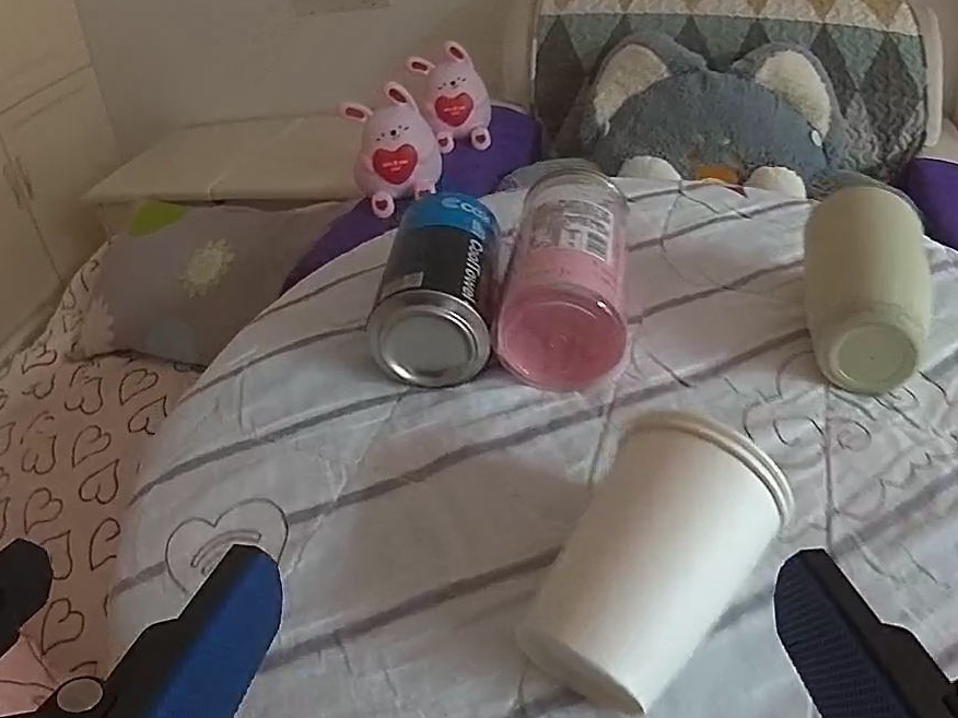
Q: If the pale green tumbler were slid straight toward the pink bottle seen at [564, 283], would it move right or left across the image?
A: Left.
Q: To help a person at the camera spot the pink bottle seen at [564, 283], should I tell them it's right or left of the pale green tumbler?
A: Left.
